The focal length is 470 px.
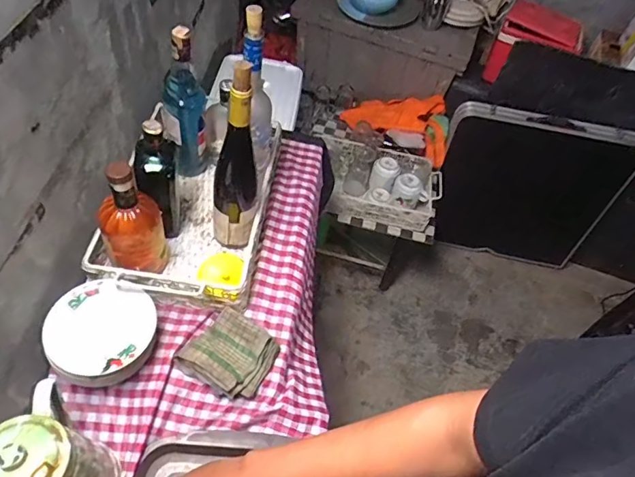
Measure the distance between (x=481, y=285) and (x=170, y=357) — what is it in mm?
1507

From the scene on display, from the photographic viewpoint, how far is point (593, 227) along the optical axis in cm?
194.5

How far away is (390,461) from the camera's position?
434 mm

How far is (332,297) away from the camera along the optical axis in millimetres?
1772

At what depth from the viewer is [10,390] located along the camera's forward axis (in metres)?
0.633

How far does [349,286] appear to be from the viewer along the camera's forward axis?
1819 mm

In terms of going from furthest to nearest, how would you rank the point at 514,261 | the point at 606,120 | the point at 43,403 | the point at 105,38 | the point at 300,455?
the point at 514,261
the point at 606,120
the point at 105,38
the point at 43,403
the point at 300,455

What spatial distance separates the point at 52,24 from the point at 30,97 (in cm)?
10.3

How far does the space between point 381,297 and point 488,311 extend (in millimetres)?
432

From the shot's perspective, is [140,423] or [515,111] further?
[515,111]

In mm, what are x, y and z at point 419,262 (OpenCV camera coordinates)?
(411, 97, 1911)

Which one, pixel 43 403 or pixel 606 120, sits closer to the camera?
pixel 43 403

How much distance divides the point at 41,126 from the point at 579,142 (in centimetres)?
161.6

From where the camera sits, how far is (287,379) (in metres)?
0.762

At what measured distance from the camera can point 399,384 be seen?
62.83 inches

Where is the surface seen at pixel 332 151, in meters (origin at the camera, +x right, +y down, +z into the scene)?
(0.048, -0.273, 1.490)

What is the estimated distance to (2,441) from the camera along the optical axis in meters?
0.483

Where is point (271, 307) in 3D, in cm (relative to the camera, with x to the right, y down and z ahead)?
(-7.8, 11.7, 80.3)

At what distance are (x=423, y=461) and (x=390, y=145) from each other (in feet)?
4.016

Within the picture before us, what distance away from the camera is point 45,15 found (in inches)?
23.09

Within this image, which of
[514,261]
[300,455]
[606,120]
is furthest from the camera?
[514,261]

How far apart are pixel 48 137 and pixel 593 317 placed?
2026 millimetres

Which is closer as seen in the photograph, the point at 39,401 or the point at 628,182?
the point at 39,401
